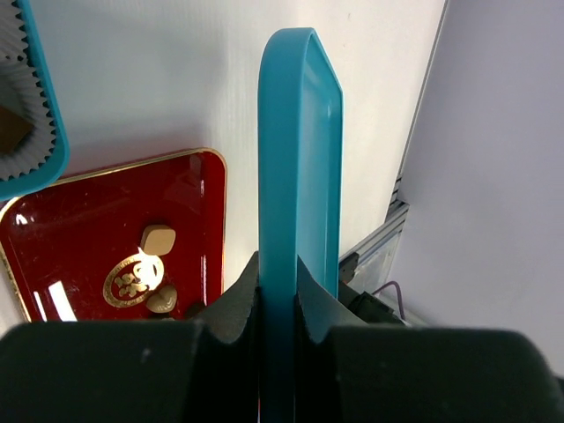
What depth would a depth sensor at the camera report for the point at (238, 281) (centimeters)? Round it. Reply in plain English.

10 cm from the camera.

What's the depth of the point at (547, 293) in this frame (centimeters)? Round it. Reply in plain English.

About 65 cm.

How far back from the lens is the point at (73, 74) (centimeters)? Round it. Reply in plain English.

The depth is 20 cm.

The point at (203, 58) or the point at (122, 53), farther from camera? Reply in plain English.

Probably the point at (203, 58).

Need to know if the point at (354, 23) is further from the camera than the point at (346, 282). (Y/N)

N

